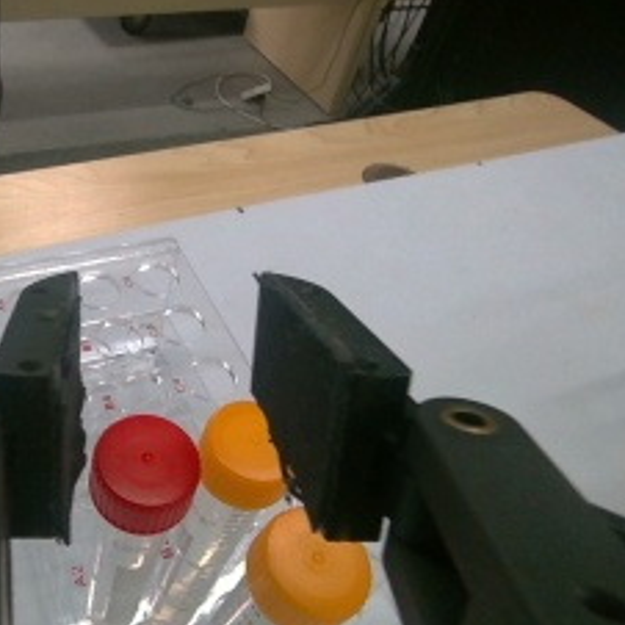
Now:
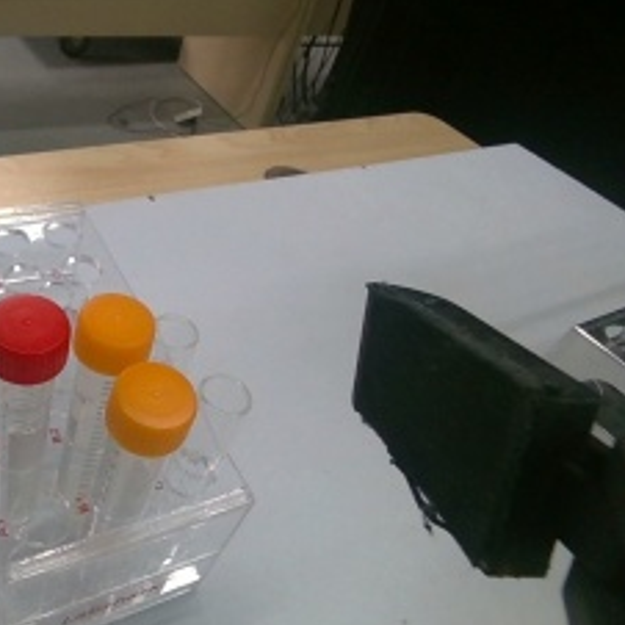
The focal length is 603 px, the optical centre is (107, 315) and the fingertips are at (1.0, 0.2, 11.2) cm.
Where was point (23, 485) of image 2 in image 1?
[122, 608]
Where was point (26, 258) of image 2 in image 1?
[117, 311]
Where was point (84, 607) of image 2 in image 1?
out of view
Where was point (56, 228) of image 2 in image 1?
[148, 270]
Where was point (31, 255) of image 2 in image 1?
[123, 307]
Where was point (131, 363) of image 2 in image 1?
[268, 502]
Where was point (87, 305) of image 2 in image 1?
[211, 421]
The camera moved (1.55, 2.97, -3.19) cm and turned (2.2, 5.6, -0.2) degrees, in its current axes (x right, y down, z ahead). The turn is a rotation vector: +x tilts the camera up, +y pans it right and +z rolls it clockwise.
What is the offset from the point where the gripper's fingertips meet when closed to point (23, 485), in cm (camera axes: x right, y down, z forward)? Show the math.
Same point in image 1: (122, 608)
Lens distortion: small
With the camera's turn undone = (122, 608) rotated by (-2.2, -5.6, 0.2) degrees = (62, 638)
Disparity in y = 638 - 485 = 153 px
Pixels from centre = 638 - 315 = 323 px
Depth = (focal length × move down - pixels from centre × move ahead) / disparity = (603 × 2.97 - 323 × (-3.19)) / 153 = (1790.91 - (-1030.37)) / 153 = 2821.28 / 153 = 18.4 cm
Right of the camera = (x - centre x) × depth / focal length = (23 - 107) × 18.4 / 603 = -2.6 cm
Down from the camera = (y - centre y) × depth / focal length = (485 - 315) × 18.4 / 603 = 5.2 cm
Offset = (right, down, depth) - fingertips = (-2.6, 5.2, 18.4) - (1.0, 0.2, 11.2) = (-3.6, 5.0, 7.2) cm
Between the fingers? no
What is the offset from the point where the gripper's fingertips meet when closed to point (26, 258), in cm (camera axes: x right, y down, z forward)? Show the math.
Same point in image 1: (117, 311)
Lens distortion: small
With the camera's turn undone = (117, 311) rotated by (-2.2, -5.6, 0.2) degrees = (58, 334)
Disparity in y = 334 - 258 = 76 px
Pixels from centre = 334 - 315 = 19 px
Depth = (focal length × move down - pixels from centre × move ahead) / disparity = (603 × 2.97 - 19 × (-3.19)) / 76 = (1790.91 - (-60.61)) / 76 = 1851.52 / 76 = 24.4 cm
Right of the camera = (x - centre x) × depth / focal length = (26 - 107) × 24.4 / 603 = -3.3 cm
Down from the camera = (y - centre y) × depth / focal length = (258 - 315) × 24.4 / 603 = -2.3 cm
Offset = (right, down, depth) - fingertips = (-3.3, -2.3, 24.4) - (1.0, 0.2, 11.2) = (-4.3, -2.5, 13.2) cm
Between the fingers? no
